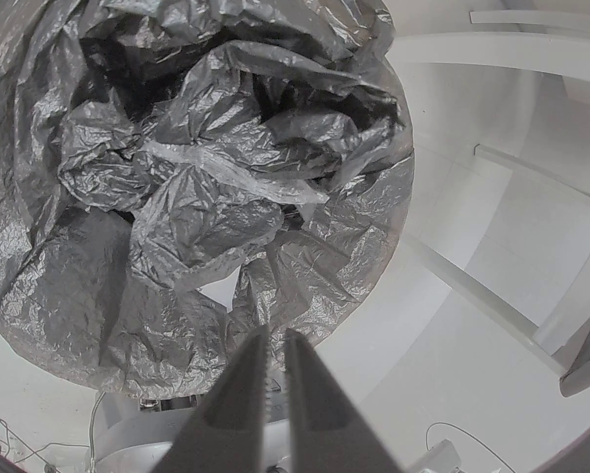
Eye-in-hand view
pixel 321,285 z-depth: 165 millimetres.
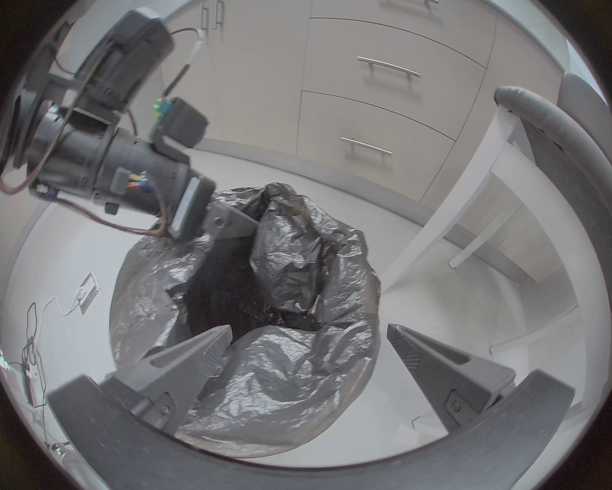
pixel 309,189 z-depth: 616 millimetres.
